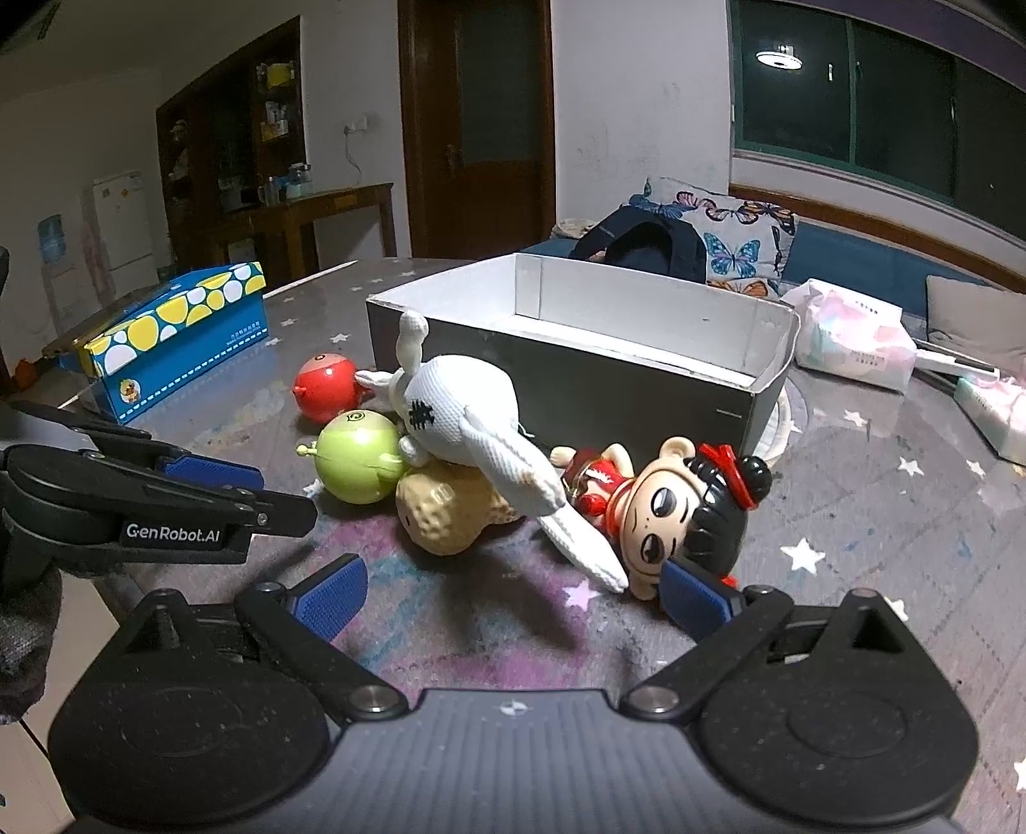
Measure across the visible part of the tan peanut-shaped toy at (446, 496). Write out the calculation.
True size ≈ 4.1 cm
Edge pixels: (427, 463), (473, 543)
Size in pixels = √((473 - 427)² + (543 - 463)²) = 92 px
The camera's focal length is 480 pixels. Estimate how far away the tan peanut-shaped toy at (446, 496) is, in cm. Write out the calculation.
Distance = focal length · true size / size in pixels = 480 · 4.1 / 92 = 21.4 cm
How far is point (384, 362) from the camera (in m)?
0.359
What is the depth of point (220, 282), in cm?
41.4
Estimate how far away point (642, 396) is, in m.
0.233
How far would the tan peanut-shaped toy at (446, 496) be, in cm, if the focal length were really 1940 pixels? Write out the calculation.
Distance = focal length · true size / size in pixels = 1940 · 4.1 / 92 = 86.5 cm
